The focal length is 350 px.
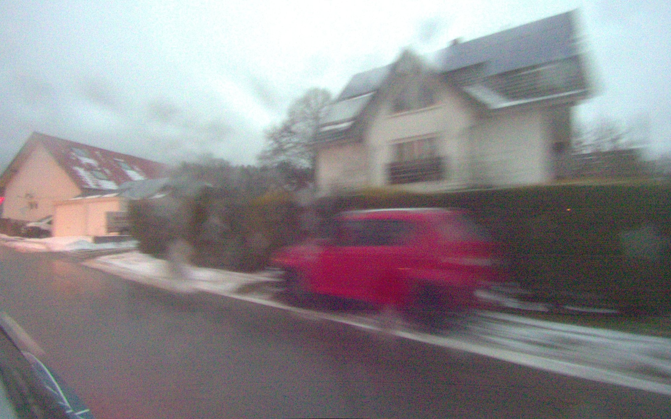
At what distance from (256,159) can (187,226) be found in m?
21.5

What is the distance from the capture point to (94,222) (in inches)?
881

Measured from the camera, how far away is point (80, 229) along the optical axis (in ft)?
74.5

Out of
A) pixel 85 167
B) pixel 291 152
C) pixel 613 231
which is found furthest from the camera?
pixel 85 167

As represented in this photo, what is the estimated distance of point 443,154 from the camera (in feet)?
45.0

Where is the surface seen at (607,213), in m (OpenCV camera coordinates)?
(3.93, 0.07, 4.95)

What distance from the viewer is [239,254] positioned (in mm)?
9635

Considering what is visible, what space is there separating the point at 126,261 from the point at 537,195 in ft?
39.3

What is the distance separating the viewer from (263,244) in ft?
29.2

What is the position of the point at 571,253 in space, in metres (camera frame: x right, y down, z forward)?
(3.54, 0.64, 5.11)

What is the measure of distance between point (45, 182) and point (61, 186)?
208cm

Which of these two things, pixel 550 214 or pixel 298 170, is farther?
pixel 298 170

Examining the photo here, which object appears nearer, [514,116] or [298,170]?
[514,116]

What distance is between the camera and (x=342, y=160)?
17306 millimetres

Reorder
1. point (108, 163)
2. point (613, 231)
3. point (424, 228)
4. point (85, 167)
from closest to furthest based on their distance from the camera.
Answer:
point (424, 228) < point (613, 231) < point (85, 167) < point (108, 163)

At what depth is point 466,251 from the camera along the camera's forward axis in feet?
14.0

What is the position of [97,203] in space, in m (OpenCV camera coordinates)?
(-14.93, -0.29, 22.38)

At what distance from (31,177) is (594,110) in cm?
4142

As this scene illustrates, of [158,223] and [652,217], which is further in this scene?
[158,223]

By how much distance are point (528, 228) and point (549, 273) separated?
2.32ft

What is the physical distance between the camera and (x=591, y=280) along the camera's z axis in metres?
5.01

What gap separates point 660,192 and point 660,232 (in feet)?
1.81

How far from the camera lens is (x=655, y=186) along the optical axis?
4.99m
